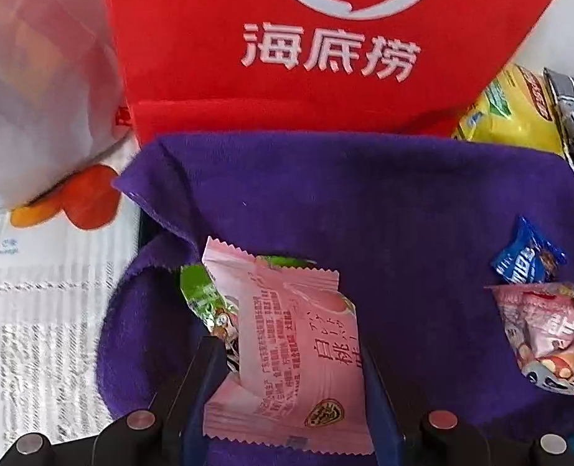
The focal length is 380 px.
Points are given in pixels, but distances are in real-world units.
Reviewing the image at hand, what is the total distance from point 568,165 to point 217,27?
0.962ft

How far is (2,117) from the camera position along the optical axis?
148 millimetres

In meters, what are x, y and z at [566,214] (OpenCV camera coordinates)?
(0.227, -0.018, 0.252)

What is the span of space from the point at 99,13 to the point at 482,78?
260 mm

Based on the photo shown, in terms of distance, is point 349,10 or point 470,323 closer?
point 349,10

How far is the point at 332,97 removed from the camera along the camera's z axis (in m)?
0.21

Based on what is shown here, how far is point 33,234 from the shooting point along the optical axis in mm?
203

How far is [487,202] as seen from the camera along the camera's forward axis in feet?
0.84

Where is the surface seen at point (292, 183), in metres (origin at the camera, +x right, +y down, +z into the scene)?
(0.003, -0.031, 0.234)

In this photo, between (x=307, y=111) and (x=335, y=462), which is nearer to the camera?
(x=335, y=462)

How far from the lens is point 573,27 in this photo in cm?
27.5

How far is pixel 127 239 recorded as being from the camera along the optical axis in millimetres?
213

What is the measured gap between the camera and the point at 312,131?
0.775 ft

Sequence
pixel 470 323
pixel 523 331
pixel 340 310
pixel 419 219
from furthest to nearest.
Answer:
pixel 419 219 > pixel 470 323 > pixel 523 331 > pixel 340 310

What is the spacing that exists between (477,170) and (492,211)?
0.107 ft

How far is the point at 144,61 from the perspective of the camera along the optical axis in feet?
0.57

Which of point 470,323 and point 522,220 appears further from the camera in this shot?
point 522,220

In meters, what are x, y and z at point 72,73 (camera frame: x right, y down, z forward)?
(-0.125, -0.094, 0.184)

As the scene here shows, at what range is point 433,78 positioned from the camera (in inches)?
8.01

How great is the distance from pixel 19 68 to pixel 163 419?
0.18m

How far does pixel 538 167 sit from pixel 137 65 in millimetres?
297

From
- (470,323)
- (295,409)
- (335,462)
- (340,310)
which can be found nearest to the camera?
(295,409)

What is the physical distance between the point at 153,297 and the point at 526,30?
0.805 feet
